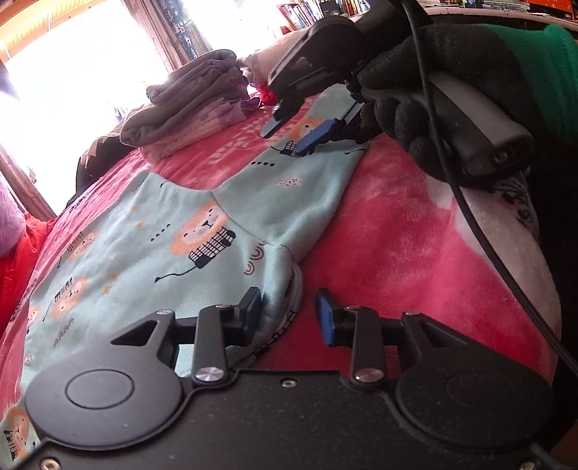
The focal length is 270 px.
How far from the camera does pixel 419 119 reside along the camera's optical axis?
0.413ft

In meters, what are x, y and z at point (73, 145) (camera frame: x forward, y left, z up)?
(2.296, 2.578, 1.045)

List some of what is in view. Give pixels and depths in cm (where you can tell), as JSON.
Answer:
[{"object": "bright window", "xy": [72, 72]}, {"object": "pink blanket", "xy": [404, 246], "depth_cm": 15.0}, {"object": "shirt", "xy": [173, 249], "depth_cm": 21.9}]

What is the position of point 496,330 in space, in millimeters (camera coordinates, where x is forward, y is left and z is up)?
(89, -93, -44)

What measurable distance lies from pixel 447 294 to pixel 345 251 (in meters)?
0.069

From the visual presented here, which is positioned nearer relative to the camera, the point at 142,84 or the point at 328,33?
the point at 328,33

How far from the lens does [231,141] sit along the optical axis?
37.5 centimetres

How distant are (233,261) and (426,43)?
0.179 meters

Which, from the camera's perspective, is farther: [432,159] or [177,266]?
[177,266]

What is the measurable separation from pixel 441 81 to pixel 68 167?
353.6cm

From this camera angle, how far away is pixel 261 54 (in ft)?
1.258

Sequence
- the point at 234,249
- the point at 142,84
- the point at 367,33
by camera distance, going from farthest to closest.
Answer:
the point at 142,84 > the point at 234,249 > the point at 367,33

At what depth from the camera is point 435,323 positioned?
81 millimetres

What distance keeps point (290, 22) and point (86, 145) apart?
272.4cm

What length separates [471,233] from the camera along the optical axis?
12.9 cm

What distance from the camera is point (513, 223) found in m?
0.114

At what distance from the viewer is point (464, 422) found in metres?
0.038

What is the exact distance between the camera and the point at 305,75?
0.172 meters
